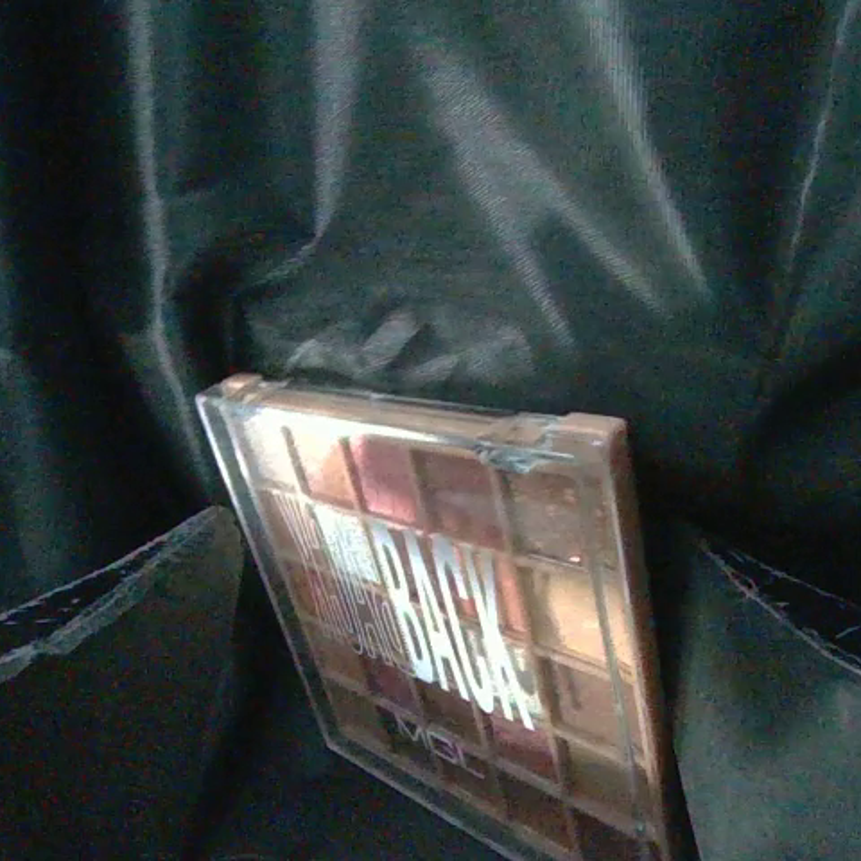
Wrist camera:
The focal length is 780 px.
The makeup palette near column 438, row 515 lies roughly 1.0 centimetres from the fingertips.
